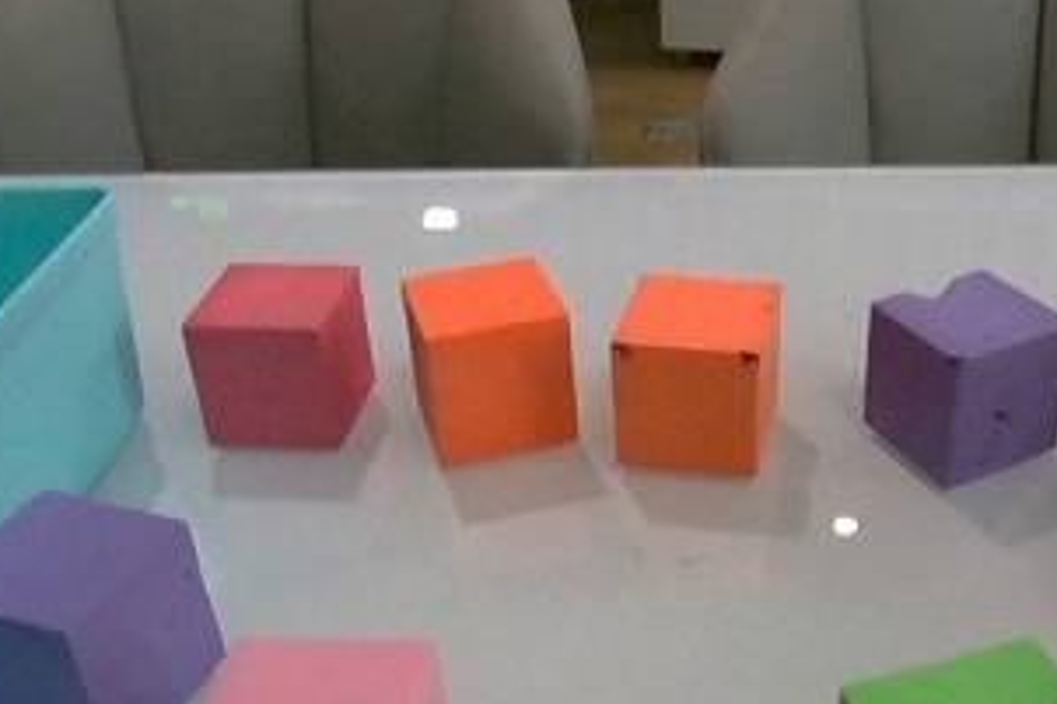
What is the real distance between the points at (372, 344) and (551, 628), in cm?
17.3
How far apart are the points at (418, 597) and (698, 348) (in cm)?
15.0
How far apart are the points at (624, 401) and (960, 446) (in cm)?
13.8
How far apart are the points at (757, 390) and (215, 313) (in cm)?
22.6
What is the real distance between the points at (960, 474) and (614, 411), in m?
0.145
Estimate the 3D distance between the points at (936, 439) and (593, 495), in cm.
14.5
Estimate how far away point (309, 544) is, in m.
0.580
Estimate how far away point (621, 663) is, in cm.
52.1
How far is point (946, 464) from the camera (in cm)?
55.7
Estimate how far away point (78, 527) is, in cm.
44.9
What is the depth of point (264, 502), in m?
0.578
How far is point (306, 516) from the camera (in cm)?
57.5
